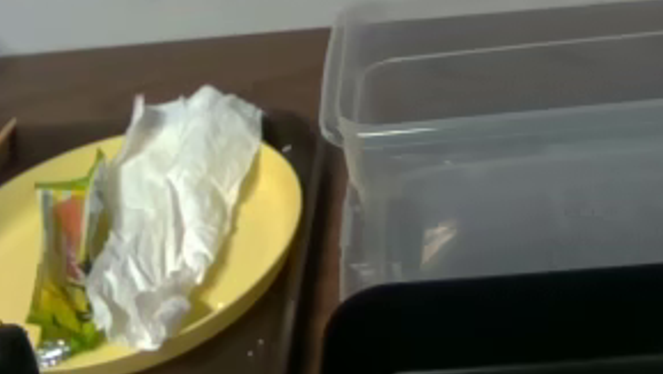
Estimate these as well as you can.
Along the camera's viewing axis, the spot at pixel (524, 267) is 0.330 m out.
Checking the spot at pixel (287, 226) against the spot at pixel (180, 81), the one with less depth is the spot at pixel (287, 226).
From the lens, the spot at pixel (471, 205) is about 0.303 m away.
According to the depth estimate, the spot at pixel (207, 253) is 0.365 m from the camera.
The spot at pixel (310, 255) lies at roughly 0.378 m from the camera.
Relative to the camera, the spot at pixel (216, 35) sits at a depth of 0.622 m.
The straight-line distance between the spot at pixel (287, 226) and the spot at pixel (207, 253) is 0.040 m.
